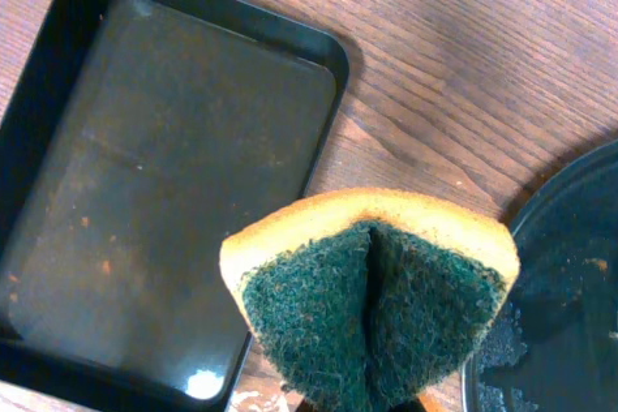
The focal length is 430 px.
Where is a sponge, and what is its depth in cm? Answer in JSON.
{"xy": [339, 300], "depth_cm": 6.8}
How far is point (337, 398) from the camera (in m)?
0.07
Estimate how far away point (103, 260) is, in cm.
29.0
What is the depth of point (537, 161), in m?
0.32
